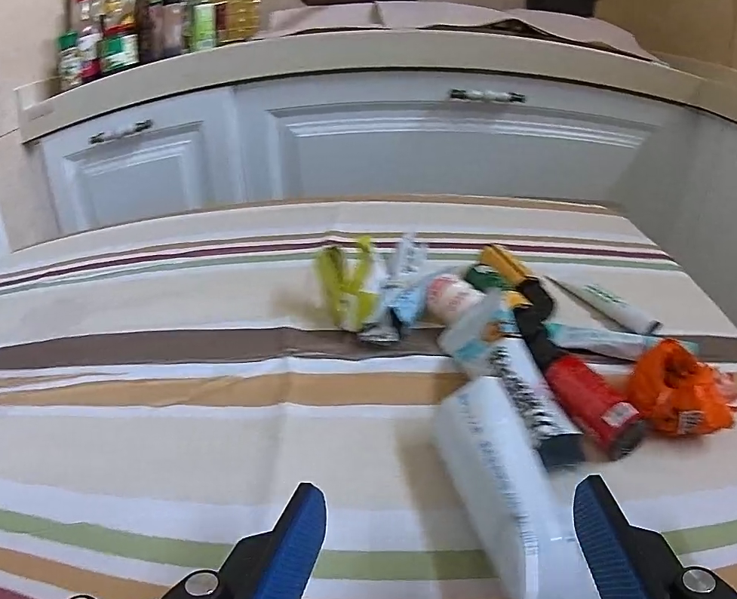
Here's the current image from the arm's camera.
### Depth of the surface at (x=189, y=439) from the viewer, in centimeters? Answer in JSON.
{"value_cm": 19.9}

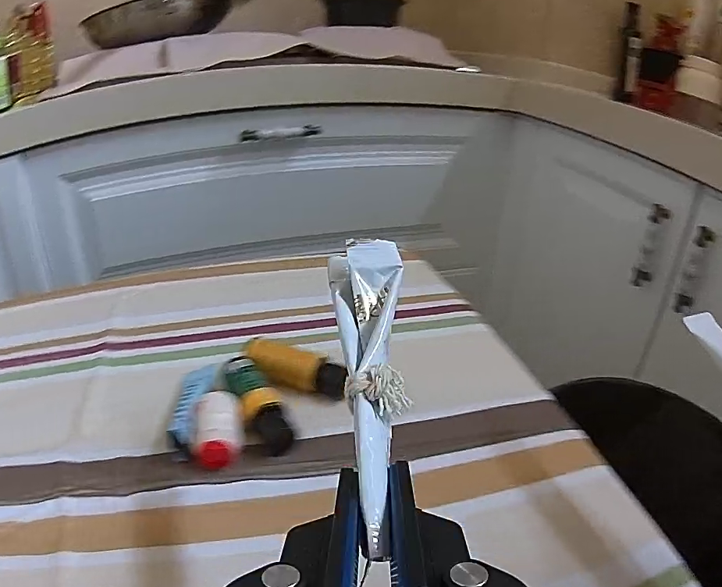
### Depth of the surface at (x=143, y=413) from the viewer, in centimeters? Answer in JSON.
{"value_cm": 26.7}

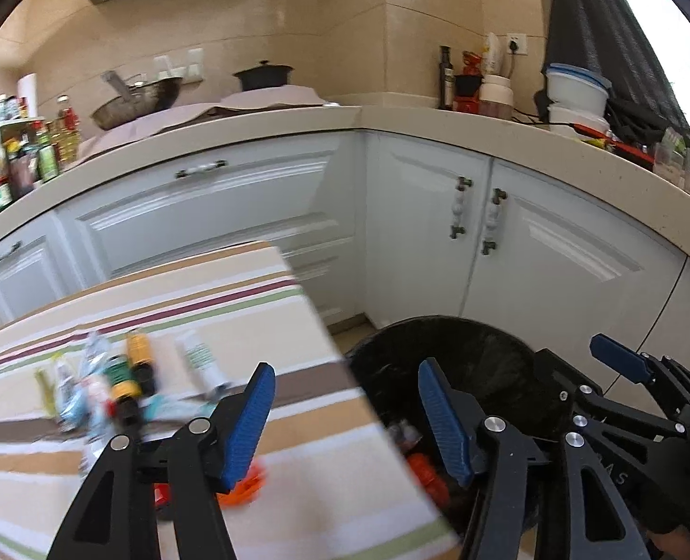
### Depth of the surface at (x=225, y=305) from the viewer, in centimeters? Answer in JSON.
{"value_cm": 28.2}

